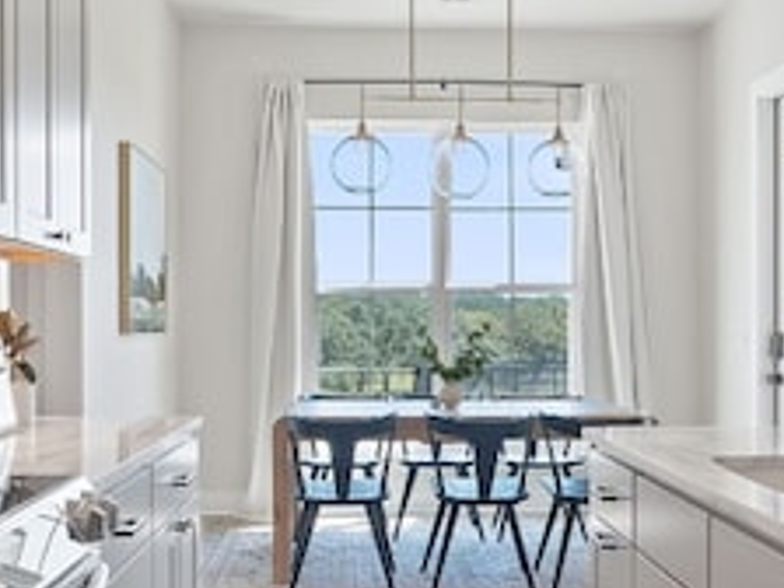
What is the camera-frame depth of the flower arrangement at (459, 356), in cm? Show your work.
Edges: (418, 351), (494, 351)
Actual size across the view ≈ 34.1 cm
Size in pixels = 494 - 418 = 76 px
Focal length ≈ 1220 px
Depth = focal length × actual size / size in pixels = 1220 × 34.1 / 76 = 547.4 cm
